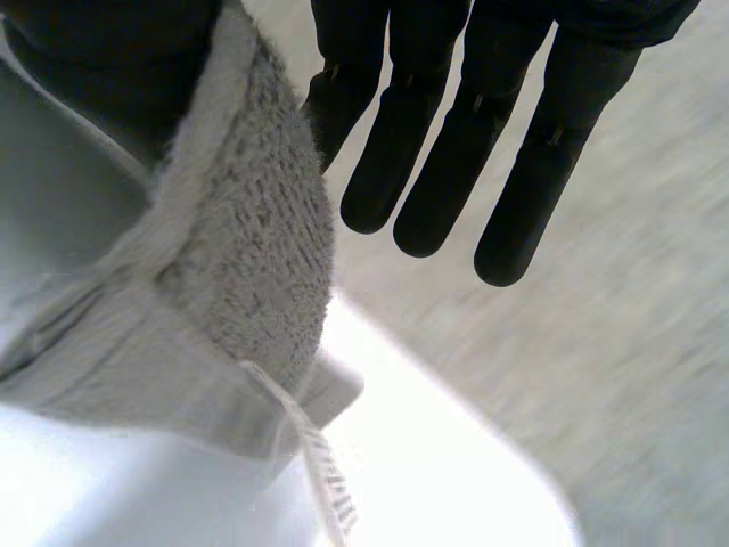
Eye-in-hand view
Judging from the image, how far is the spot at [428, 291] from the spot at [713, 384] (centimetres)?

31.0 centimetres.

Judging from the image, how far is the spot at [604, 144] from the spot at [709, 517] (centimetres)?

42.0 centimetres.

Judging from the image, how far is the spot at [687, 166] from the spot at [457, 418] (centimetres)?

35.2 centimetres.

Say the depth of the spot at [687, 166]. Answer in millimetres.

442 millimetres.

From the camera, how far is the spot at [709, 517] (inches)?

19.1 inches.

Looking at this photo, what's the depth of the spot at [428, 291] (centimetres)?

53.4 centimetres.

